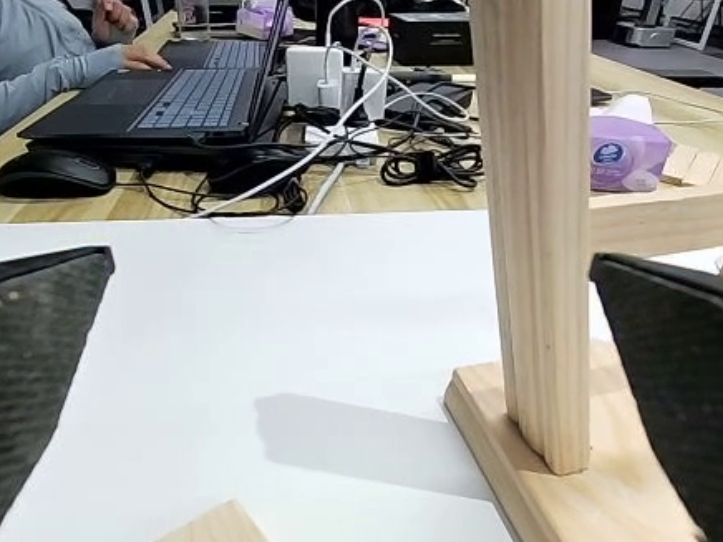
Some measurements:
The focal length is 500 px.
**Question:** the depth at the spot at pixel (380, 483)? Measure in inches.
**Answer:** Maybe 10.0 in.

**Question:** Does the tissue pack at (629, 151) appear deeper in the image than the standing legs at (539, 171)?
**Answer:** yep

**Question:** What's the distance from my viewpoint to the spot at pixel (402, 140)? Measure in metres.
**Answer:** It's roughly 0.645 m from the lens.

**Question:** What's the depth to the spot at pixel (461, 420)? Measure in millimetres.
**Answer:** Maybe 278 mm.

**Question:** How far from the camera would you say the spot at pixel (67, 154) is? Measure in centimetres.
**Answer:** The depth is 52.2 cm.

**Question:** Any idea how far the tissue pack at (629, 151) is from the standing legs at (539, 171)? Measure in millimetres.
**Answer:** Just about 432 mm.

